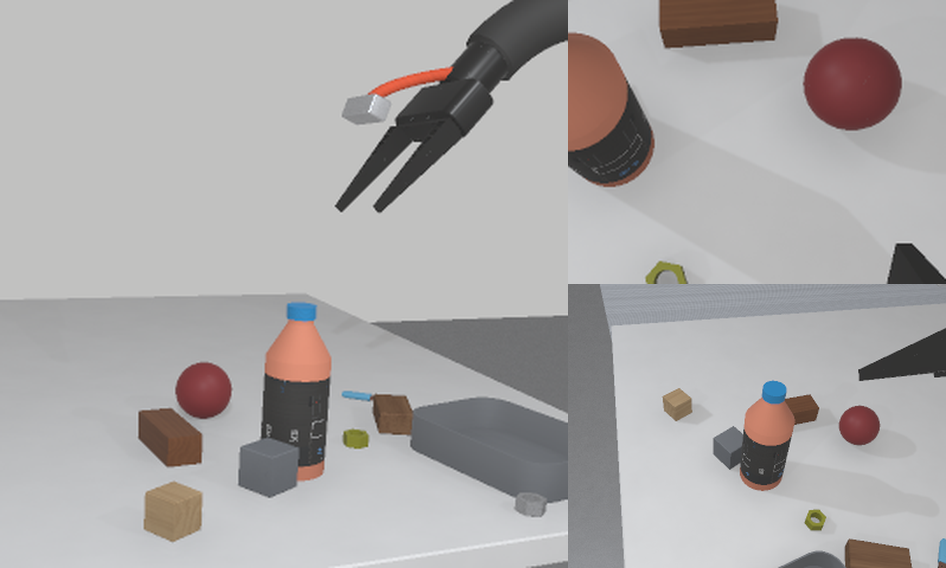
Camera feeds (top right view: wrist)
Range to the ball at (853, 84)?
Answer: In this image, the depth of the ball at (853, 84) is roughly 12.7 in.
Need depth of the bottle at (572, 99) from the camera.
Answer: The camera is separated from the bottle at (572, 99) by 9.0 in.
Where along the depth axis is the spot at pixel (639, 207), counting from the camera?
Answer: The spot at pixel (639, 207) has a depth from the camera of 14.0 in.
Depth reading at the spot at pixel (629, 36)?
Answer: Seen from the camera, the spot at pixel (629, 36) lies at a depth of 15.5 in.
